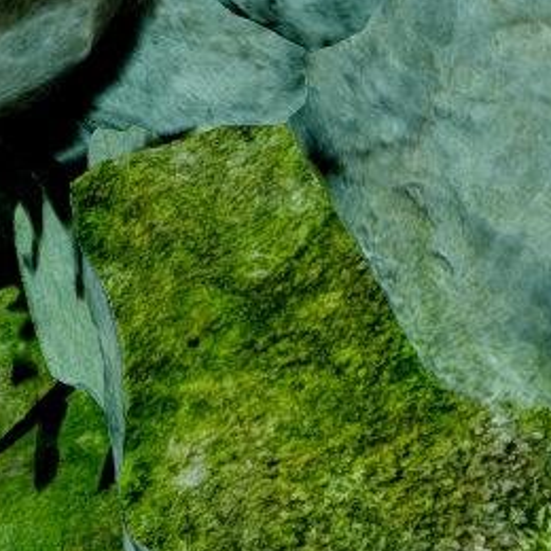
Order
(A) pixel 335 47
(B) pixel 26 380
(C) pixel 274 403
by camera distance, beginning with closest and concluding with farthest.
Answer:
(A) pixel 335 47
(C) pixel 274 403
(B) pixel 26 380

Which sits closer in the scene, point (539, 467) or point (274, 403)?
point (539, 467)

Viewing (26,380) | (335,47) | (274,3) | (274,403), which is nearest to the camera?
(274,3)

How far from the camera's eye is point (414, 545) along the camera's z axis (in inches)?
49.6

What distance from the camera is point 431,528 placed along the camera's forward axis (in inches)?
49.9

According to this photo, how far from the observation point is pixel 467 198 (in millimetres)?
1234

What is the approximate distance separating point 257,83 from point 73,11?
0.56 metres

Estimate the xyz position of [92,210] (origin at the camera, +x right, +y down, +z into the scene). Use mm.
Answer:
(-503, -178, 1797)

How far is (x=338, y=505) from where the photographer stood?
130 centimetres

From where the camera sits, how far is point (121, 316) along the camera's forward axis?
1662mm

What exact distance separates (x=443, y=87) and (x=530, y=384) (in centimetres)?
51

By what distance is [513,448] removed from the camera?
1282 millimetres

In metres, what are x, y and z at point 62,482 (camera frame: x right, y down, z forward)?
(-2.10, 1.96, 6.76)

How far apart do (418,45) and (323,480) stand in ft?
2.57

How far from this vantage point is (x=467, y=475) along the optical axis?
129cm

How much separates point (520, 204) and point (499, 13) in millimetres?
299

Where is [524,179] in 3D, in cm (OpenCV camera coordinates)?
(37, -16, 111)

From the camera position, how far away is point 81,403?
730 centimetres

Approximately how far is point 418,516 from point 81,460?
6161 mm

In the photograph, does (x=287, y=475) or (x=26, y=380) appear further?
(x=26, y=380)

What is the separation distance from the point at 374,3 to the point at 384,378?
0.69 m

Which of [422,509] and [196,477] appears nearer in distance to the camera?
[422,509]

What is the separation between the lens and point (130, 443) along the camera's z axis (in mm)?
1497
